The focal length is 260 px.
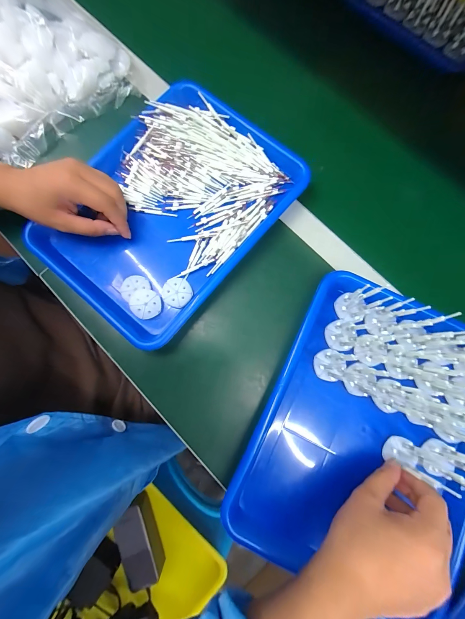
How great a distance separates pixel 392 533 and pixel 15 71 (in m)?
0.668

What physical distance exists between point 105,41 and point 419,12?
475mm

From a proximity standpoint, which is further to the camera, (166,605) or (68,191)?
(166,605)

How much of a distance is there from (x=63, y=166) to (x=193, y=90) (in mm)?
211

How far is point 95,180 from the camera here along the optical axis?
0.309 metres

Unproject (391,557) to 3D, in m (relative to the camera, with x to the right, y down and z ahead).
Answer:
(0.133, 0.208, 0.219)

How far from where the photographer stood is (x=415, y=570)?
0.210m

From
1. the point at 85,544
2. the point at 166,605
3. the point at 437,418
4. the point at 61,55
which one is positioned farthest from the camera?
the point at 166,605

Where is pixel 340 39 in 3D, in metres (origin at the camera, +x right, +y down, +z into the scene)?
(0.182, -0.455, 0.441)

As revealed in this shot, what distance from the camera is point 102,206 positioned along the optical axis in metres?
0.310

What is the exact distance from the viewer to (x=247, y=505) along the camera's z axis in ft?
0.992

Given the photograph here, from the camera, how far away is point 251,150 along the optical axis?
0.368m

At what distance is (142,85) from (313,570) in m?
0.626

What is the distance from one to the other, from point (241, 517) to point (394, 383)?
23.4 cm

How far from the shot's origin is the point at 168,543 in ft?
1.759

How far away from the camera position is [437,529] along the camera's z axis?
0.754 feet

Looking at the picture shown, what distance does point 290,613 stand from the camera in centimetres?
21.3

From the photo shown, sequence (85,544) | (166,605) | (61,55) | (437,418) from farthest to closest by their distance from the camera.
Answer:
(166,605), (61,55), (437,418), (85,544)

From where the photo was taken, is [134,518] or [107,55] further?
[134,518]

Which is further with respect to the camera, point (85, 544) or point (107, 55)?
point (107, 55)

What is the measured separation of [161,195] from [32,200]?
149 mm

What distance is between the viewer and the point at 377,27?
0.406 m

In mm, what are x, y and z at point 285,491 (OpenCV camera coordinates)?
(64, 221, 317)
